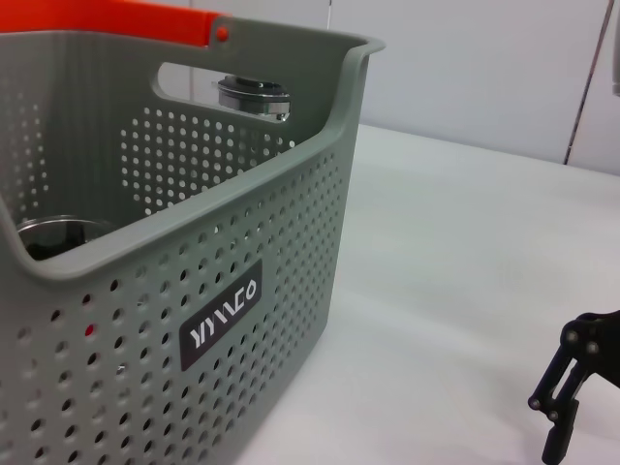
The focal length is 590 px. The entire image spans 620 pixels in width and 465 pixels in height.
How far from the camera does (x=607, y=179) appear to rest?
2.485ft

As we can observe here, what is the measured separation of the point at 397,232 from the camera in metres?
0.559

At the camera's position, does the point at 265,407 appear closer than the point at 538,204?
Yes

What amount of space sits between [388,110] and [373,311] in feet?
1.752

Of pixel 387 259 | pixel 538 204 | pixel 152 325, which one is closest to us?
pixel 152 325

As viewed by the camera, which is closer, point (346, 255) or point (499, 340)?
point (499, 340)

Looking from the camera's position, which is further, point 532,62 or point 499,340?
point 532,62

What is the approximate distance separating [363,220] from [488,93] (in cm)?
37.2

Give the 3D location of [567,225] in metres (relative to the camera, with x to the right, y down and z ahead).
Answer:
(0.270, -0.012, 0.610)

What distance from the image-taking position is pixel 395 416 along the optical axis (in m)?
0.334

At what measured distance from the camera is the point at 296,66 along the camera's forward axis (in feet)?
1.223

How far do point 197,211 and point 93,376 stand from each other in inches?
2.30

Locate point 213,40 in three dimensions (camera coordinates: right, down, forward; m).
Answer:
(-0.060, -0.131, 0.396)

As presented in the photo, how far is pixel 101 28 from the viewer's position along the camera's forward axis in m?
0.419

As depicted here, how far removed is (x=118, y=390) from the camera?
0.190 meters

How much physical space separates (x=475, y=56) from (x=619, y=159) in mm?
235

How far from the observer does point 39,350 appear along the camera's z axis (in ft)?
0.515

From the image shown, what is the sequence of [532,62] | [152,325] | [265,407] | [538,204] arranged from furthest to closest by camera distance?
[532,62], [538,204], [265,407], [152,325]

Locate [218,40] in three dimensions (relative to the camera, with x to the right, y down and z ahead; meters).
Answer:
(-0.057, -0.131, 0.394)

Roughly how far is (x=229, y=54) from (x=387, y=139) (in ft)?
1.563

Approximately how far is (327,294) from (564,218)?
36.8 cm

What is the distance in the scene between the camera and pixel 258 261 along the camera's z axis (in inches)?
9.91

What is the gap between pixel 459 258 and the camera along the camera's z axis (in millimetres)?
519
